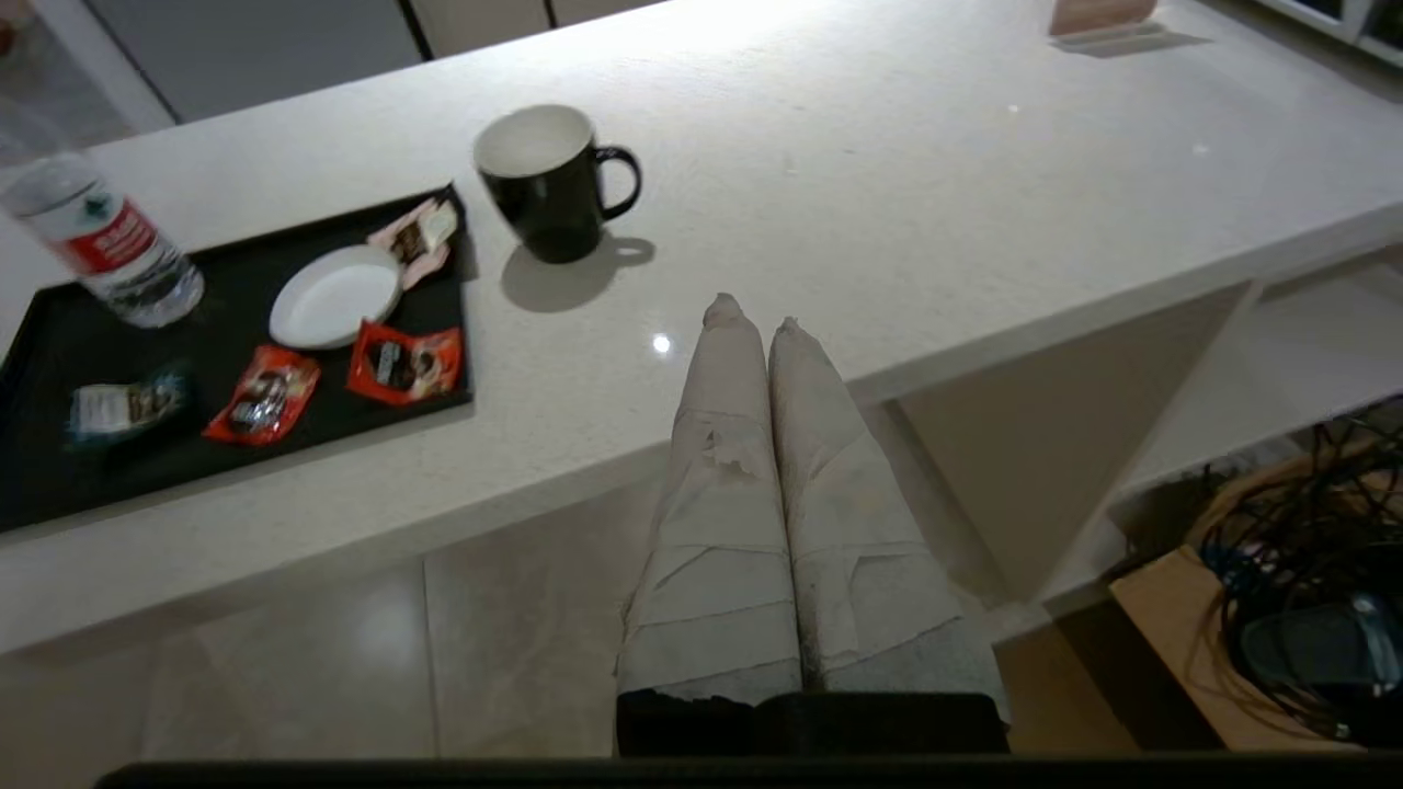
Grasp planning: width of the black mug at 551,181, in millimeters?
108 mm
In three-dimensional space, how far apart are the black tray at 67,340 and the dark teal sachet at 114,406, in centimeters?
12.7 cm
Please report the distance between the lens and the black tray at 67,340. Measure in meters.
0.552 m
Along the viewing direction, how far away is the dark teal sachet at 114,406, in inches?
19.1 in
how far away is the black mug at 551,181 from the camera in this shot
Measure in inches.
19.0 in
